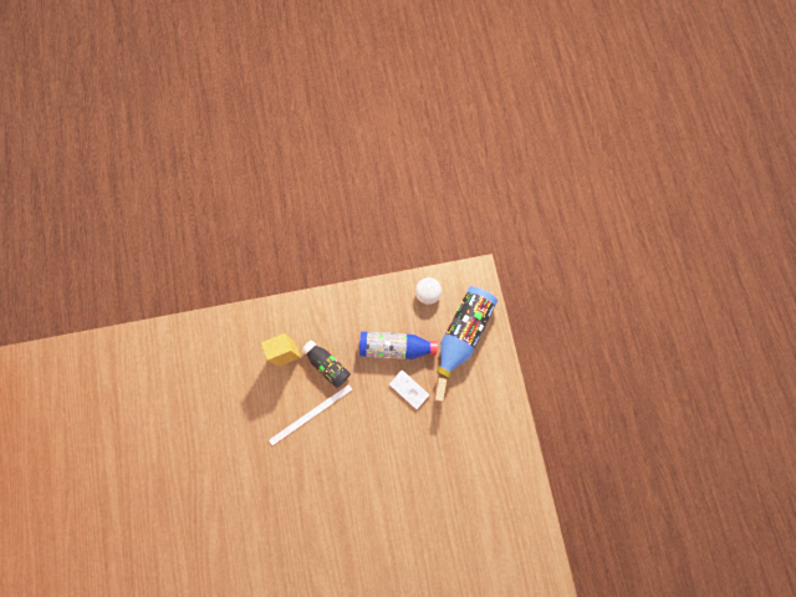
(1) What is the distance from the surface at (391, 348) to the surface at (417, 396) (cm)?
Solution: 11.7
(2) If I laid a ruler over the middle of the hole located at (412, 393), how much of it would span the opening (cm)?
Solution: 2.0
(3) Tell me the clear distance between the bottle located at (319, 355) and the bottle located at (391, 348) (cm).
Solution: 3.8
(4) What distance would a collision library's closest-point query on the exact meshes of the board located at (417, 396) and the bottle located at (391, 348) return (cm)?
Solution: 2.5
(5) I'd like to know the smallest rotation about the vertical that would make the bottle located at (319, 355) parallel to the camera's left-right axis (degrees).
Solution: 43
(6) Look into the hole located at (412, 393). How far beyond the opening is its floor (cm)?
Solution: 0.9
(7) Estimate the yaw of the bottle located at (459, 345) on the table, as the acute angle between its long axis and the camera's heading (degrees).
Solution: 26
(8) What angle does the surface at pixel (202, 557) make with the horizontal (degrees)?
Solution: 0
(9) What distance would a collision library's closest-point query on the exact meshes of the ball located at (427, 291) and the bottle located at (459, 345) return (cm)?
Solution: 4.6
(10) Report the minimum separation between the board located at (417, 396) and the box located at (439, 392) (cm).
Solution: 1.1
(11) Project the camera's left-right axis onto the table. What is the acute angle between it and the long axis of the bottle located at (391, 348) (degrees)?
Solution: 3
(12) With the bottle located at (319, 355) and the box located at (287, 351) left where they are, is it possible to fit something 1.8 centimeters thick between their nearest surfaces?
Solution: No
